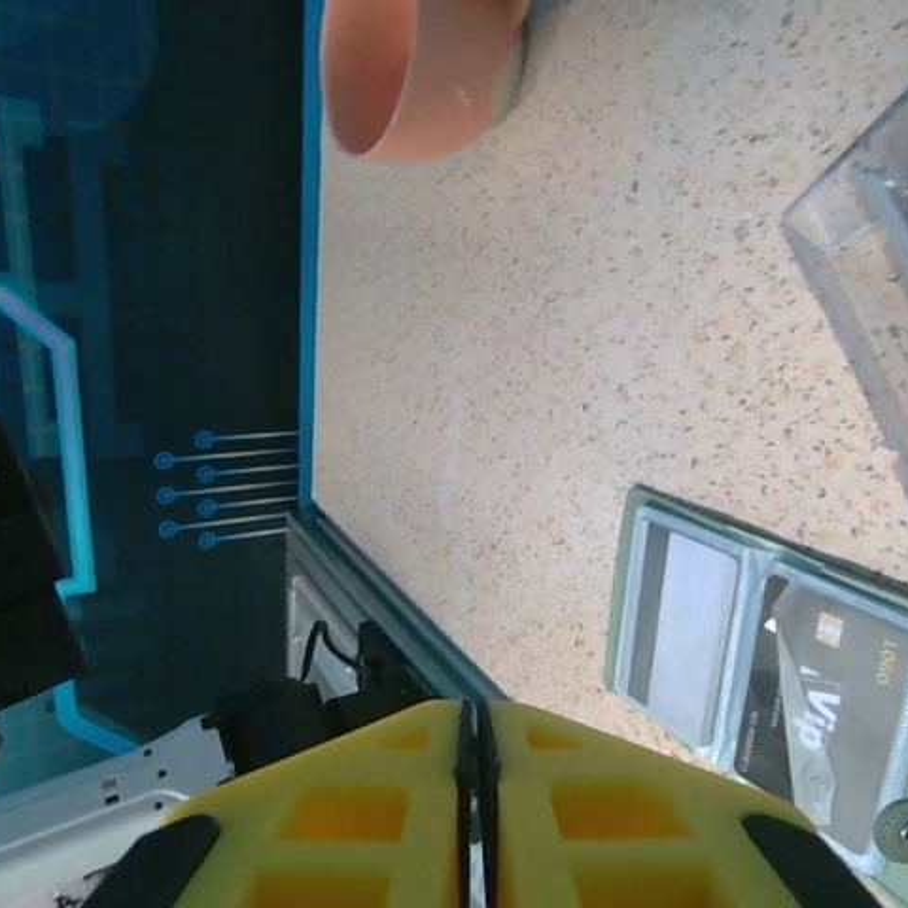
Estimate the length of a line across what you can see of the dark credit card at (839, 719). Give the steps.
Actual span ≈ 5.6 cm
Opposite edges: (746, 698), (897, 733)
Span in the image = √((897 - 746)² + (733 - 698)²) = 155 px
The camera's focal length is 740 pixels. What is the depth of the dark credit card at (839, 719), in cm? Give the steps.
Distance = focal length · actual span / span in the image = 740 · 5.6 / 155 = 26.7 cm
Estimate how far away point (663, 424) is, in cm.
32.6
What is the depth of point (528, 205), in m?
0.393
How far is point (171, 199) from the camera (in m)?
0.660
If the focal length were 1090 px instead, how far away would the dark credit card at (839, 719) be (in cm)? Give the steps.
Distance = focal length · actual span / span in the image = 1090 · 5.6 / 155 = 39.4 cm
